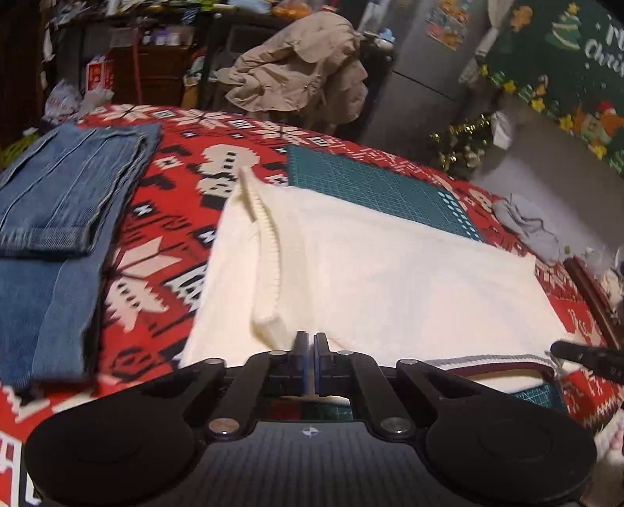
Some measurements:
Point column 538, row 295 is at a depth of 304 millimeters.
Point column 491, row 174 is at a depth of 1335 millimeters.
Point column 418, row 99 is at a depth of 1426 millimeters.
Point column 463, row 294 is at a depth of 249 millimeters.
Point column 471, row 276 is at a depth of 276 millimeters.
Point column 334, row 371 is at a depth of 102 millimeters.
